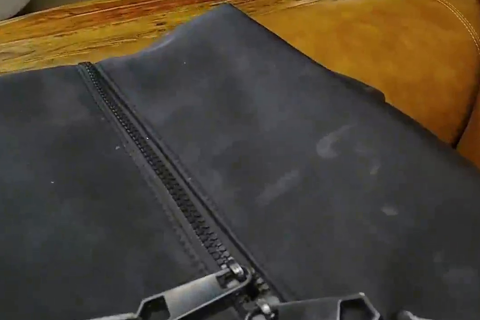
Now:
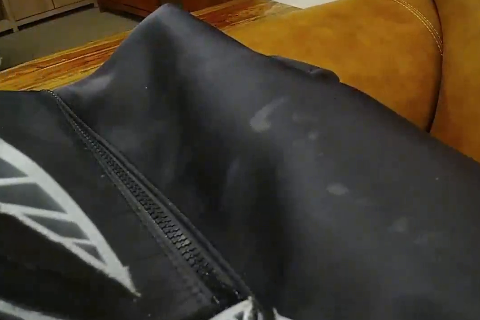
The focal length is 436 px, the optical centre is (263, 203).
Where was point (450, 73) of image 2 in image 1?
out of view
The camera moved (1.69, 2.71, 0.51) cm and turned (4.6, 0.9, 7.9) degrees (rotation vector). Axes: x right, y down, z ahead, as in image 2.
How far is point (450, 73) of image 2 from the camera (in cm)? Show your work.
In image 1: out of view, so can't triangulate
Depth by eye ≈ 53.6 cm
